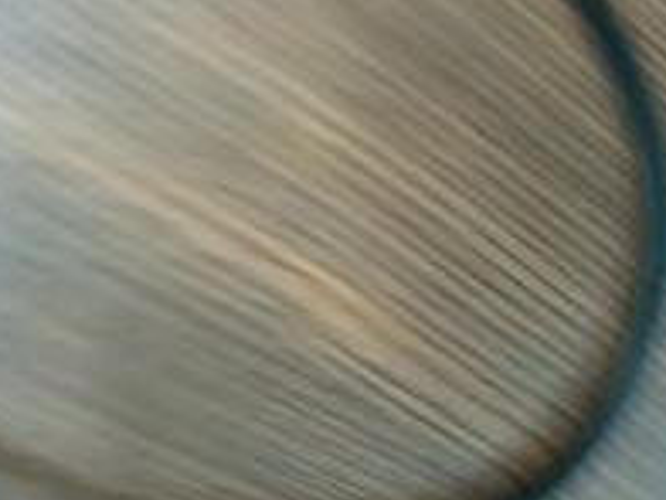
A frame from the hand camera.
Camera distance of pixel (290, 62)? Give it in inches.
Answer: Approx. 6.9 in
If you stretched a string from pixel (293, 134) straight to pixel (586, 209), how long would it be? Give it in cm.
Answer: Approx. 5.1 cm
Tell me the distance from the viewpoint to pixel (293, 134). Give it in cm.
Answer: Approx. 17.9 cm
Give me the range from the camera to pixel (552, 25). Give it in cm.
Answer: Approx. 17.8 cm
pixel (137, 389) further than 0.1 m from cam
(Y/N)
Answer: Y
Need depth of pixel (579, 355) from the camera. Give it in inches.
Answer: Approx. 7.7 in
